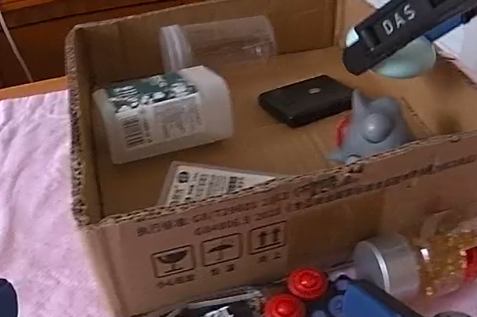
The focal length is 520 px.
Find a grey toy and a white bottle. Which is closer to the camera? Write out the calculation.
Grey toy: at (370, 129), depth: about 27.9 cm
White bottle: at (161, 120), depth: about 32.5 cm
Depths: 27.9 < 32.5
Closer to the camera: grey toy
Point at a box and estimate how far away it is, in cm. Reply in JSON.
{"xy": [291, 238], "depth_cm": 25.7}
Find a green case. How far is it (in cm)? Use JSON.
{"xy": [408, 61], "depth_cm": 21.9}
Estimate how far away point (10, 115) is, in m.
0.443
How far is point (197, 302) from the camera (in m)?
0.264
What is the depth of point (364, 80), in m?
0.420
